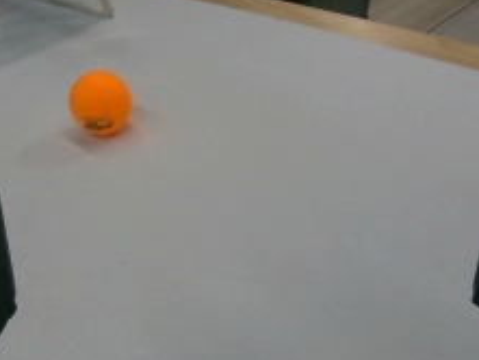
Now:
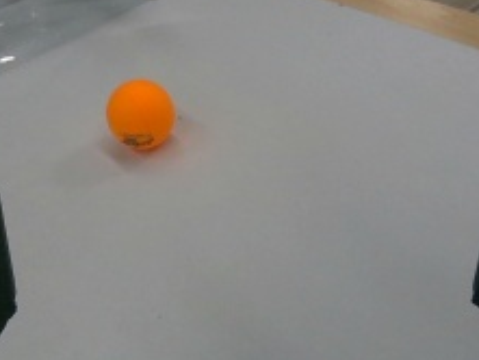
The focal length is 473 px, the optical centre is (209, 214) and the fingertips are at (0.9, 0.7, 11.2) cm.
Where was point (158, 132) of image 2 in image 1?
[117, 117]
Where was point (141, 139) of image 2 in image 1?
[102, 122]
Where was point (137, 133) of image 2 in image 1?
[98, 116]
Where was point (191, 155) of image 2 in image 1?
[151, 140]
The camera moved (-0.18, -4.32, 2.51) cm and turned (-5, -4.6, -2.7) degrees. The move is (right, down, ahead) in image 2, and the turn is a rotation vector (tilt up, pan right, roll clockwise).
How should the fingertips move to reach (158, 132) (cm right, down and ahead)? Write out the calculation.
Same point in image 1: (117, 117)
Lens distortion: small
Without the rotation = (117, 117) rotated by (5, 4.6, 2.7) degrees = (160, 71)
Shift in y = 71 − 132 = -61 px
Pixels from centre = 71 − 214 = -143 px
Depth = (focal length × move down − pixels from centre × move ahead) ÷ shift = (473 × (-4.32) − (-143) × 2.51) ÷ (-61) = (-2043.36 − (-358.93)) ÷ (-61) = -1684.43 ÷ (-61) = 27.6 cm
Right of the camera = (x − centre x) × depth ÷ focal length = (158 − 209) × 27.6 ÷ 473 = -3.0 cm
Down from the camera = (y − centre y) × depth ÷ focal length = (132 − 214) × 27.6 ÷ 473 = -4.8 cm
Offset = (right, down, depth) − fingertips = (-3.0, -4.8, 27.6) − (0.9, 0.7, 11.2) = (-3.9, -5.5, 16.4) cm
Would closing now pinch that exact spot? no
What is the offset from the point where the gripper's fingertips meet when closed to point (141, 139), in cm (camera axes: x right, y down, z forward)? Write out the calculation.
Same point in image 1: (102, 122)
Lens distortion: small
Without the rotation = (102, 122) rotated by (5, 4.6, 2.7) degrees = (145, 76)
Shift in y = 76 − 139 = -63 px
Pixels from centre = 76 − 214 = -138 px
Depth = (focal length × move down − pixels from centre × move ahead) ÷ shift = (473 × (-4.32) − (-138) × 2.51) ÷ (-63) = (-2043.36 − (-346.38)) ÷ (-63) = -1696.98 ÷ (-63) = 26.9 cm
Right of the camera = (x − centre x) × depth ÷ focal length = (141 − 209) × 26.9 ÷ 473 = -3.9 cm
Down from the camera = (y − centre y) × depth ÷ focal length = (139 − 214) × 26.9 ÷ 473 = -4.3 cm
Offset = (right, down, depth) − fingertips = (-3.9, -4.3, 26.9) − (0.9, 0.7, 11.2) = (-4.8, -5.0, 15.7) cm
Would closing now pinch that exact spot? no
